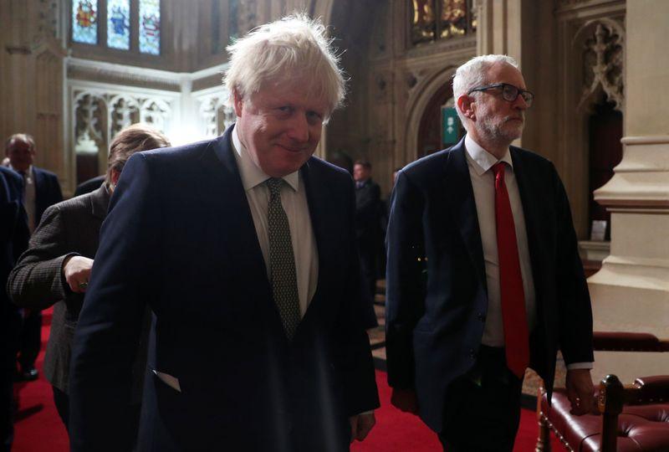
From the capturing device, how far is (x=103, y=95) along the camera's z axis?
37.5ft

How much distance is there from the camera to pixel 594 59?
679cm

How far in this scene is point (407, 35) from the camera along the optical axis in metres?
9.52

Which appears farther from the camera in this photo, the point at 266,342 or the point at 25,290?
the point at 25,290

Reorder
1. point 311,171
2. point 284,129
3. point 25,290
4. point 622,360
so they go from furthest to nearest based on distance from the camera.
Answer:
point 622,360
point 25,290
point 311,171
point 284,129

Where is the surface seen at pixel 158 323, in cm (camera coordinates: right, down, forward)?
(-35, 19, 127)

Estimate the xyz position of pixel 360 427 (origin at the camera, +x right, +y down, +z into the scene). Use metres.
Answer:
(0.06, 0.47, 1.52)

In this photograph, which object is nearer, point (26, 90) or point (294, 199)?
point (294, 199)

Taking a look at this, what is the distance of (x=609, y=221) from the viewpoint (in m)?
6.96

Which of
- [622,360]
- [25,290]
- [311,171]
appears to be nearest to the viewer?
[311,171]

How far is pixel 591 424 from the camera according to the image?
2.11 meters

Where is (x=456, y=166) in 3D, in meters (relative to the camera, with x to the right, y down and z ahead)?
(0.36, -0.18, 1.92)

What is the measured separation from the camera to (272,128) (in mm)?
1233

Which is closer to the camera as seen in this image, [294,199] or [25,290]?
[294,199]

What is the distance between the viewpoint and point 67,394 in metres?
1.92

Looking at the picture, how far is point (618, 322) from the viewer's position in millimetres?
3256

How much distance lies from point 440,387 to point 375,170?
813 cm

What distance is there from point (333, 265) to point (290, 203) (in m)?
0.16

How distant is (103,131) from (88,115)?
15.7 inches

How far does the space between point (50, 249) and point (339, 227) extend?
940mm

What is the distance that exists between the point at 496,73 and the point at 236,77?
34.3 inches

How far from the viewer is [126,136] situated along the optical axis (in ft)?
6.47

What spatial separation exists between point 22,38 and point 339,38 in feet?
16.1
